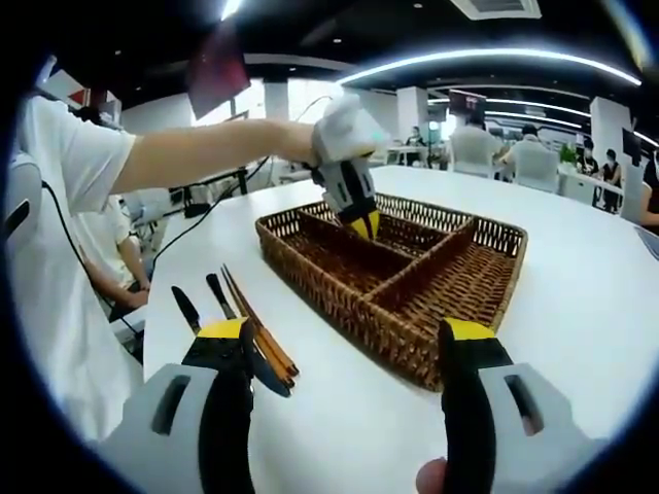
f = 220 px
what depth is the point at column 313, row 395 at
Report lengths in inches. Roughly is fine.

Approximately 5 in.

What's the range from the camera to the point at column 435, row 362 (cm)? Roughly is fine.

Approximately 11 cm.

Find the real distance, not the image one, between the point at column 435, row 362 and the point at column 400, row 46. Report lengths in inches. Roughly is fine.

Approximately 177 in.

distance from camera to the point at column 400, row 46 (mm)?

Approximately 2839 mm.

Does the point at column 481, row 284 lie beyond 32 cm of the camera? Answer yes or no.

No.

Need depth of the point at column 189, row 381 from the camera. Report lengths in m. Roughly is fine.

Approximately 0.05 m.

